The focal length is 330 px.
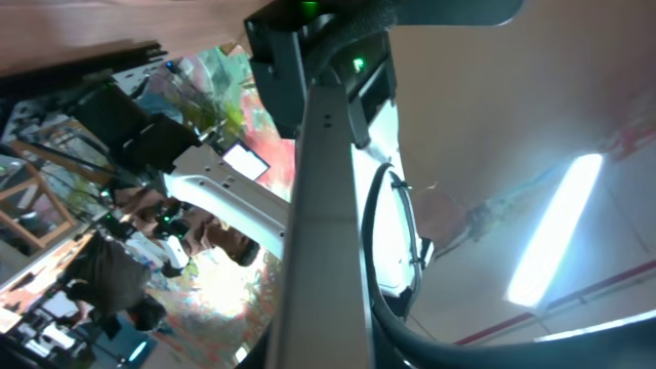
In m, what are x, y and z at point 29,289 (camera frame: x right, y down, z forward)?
(-1.620, 0.562, 1.781)

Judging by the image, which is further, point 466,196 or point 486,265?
point 486,265

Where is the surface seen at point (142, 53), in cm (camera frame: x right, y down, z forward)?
(-25.6, -18.2, 45.4)

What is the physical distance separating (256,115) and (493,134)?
1771 mm

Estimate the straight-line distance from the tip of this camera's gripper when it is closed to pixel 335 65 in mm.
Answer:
119

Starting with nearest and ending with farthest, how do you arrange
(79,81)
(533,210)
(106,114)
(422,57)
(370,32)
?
(370,32)
(79,81)
(106,114)
(422,57)
(533,210)

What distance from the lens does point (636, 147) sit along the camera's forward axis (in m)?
2.073

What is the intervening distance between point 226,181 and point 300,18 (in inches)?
10.26

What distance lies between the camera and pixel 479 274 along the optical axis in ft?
8.449

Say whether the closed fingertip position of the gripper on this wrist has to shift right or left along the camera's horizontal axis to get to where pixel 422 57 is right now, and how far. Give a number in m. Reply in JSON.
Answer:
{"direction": "right", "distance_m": 0.226}

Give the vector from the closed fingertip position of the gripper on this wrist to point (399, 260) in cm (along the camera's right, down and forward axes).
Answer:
(6.1, 3.0, 18.6)

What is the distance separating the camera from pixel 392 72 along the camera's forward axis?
220 millimetres

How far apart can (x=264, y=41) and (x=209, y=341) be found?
3927 mm

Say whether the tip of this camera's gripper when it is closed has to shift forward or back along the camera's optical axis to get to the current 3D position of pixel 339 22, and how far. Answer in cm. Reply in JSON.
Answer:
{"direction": "forward", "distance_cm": 6.1}

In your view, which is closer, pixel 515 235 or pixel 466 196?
pixel 466 196

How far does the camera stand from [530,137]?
86.3cm

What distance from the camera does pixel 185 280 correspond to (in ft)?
10.184

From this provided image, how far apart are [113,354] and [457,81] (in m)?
3.695

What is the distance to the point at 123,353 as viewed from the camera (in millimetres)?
3130

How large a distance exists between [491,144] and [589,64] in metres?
0.270

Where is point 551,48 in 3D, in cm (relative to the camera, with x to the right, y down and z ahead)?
(51.0, -31.3, 75.1)

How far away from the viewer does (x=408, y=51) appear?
31.01 inches

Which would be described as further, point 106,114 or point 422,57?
point 422,57

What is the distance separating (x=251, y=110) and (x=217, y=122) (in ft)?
0.833

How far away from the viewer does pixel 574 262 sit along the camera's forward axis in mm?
2034

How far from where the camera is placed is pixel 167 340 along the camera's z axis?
137.87 inches

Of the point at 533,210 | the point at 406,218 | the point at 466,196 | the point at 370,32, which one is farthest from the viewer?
the point at 533,210
